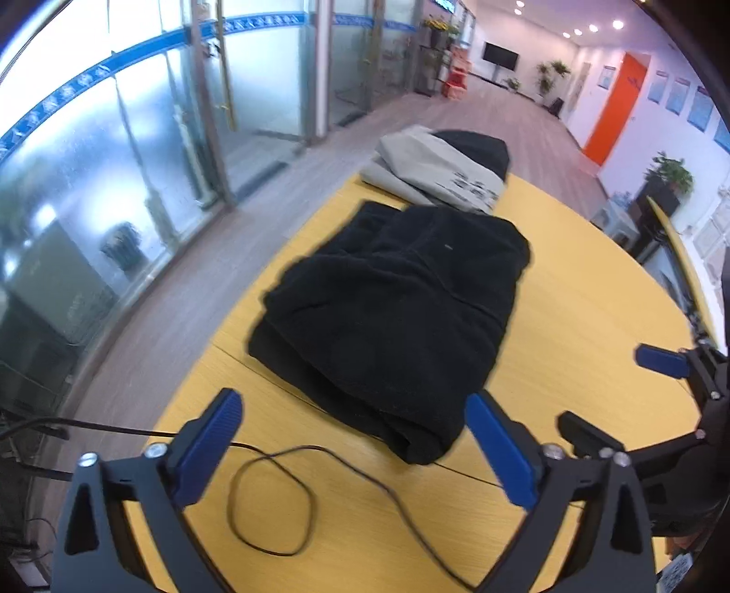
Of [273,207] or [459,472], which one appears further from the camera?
[273,207]

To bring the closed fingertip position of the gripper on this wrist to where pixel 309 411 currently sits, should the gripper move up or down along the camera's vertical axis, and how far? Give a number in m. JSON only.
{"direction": "down", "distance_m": 0.082}

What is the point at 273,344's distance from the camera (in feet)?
0.909

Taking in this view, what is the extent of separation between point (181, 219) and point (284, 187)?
2.210 feet

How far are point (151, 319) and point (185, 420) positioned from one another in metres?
1.149

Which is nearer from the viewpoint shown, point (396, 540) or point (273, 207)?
point (396, 540)

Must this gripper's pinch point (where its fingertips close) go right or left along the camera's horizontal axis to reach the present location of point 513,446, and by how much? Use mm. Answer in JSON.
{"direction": "right", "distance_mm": 54}

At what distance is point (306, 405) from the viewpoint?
30.3 cm

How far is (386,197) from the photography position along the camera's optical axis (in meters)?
0.507

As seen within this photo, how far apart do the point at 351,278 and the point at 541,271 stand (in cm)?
41.6

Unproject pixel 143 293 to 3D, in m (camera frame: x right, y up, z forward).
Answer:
(-1.094, 0.084, 1.095)

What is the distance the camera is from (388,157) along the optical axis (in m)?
0.484

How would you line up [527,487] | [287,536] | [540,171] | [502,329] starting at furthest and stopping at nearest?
[540,171] → [502,329] → [287,536] → [527,487]

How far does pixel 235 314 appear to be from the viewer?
35.4cm

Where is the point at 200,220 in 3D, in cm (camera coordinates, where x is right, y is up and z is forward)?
(-89.3, 50.2, 131.9)

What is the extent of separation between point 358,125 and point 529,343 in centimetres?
254.4

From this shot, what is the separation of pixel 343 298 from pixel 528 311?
332 mm

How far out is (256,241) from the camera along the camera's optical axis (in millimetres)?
1353

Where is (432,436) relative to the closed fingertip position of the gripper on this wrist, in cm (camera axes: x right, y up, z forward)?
(7.0, -8.6, 10.7)

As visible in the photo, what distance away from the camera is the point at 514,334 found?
14.93 inches

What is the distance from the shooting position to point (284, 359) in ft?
0.918

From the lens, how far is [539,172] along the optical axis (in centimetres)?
218.1

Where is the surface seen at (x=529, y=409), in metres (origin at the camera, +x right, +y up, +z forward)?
(0.243, -0.141, 0.320)

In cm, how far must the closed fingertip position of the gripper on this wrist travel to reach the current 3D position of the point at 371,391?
11.5

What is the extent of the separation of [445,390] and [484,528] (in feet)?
0.663

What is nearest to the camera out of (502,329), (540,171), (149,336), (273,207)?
(502,329)

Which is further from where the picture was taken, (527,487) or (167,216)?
(167,216)
